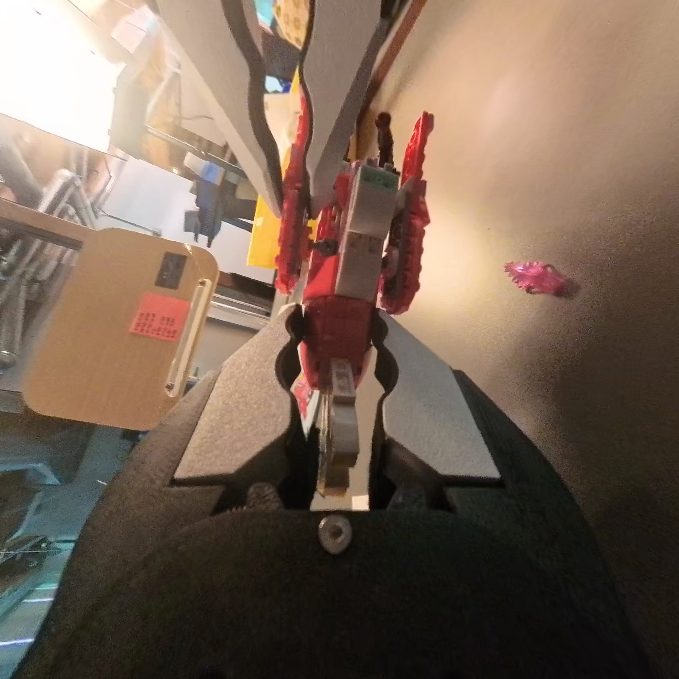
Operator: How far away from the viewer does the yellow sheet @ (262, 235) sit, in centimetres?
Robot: Roughly 51.2 cm.
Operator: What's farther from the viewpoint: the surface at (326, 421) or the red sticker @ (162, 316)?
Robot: The red sticker @ (162, 316).
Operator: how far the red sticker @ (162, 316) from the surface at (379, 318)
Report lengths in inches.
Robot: Roughly 20.2 in.
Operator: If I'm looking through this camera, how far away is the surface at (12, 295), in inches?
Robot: Roughly 112.0 in.
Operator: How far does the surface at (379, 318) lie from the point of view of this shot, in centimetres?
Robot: Roughly 12.3 cm.
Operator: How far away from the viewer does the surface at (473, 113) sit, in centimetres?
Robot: Roughly 20.3 cm.
